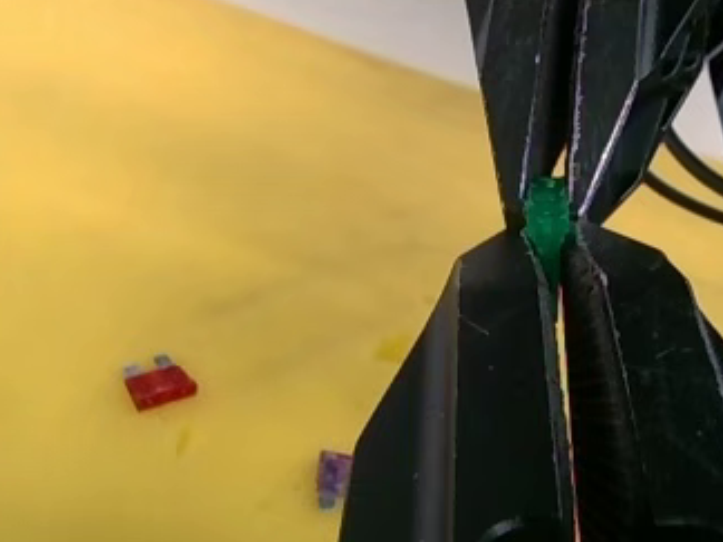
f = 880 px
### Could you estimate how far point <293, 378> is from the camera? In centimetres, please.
about 29.4 cm

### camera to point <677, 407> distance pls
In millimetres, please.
about 64 mm

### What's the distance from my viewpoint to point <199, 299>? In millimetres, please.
about 314 mm

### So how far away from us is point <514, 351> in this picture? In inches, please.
about 2.8 in

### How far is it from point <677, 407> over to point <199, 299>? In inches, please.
about 10.3 in

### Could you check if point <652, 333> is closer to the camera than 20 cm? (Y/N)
Y

